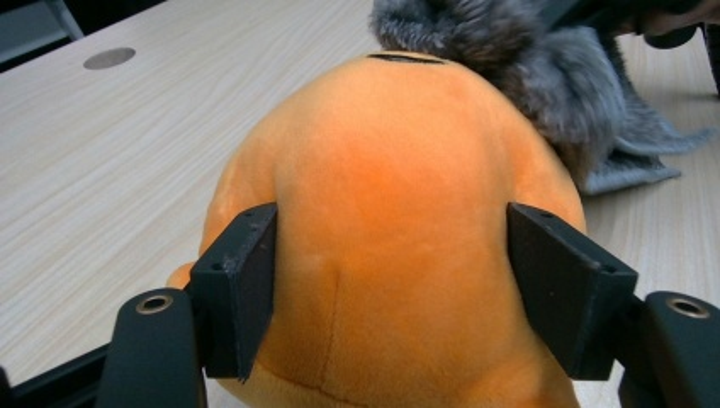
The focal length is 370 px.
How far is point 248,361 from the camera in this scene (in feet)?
0.22

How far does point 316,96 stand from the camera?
0.09m

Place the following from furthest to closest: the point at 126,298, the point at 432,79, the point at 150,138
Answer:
the point at 150,138, the point at 126,298, the point at 432,79

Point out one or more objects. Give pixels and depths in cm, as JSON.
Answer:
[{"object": "orange plush toy", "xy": [391, 247], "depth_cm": 7.3}]

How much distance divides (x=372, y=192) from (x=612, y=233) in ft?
0.54

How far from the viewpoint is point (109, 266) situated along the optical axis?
0.622 ft

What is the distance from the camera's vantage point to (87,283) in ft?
0.60

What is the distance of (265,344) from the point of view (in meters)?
0.08

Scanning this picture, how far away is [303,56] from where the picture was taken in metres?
0.34

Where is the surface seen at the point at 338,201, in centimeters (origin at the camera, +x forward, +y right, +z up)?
(7.6, -0.4, 0.1)

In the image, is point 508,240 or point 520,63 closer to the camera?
point 508,240

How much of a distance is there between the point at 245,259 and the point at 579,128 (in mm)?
120

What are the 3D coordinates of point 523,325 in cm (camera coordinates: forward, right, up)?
(7.6, 3.4, -2.5)

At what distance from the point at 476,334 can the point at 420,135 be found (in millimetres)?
42

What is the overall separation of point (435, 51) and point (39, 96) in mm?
369

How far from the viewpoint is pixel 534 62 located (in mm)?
132

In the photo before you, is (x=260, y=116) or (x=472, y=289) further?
(x=260, y=116)

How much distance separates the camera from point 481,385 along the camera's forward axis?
0.234ft
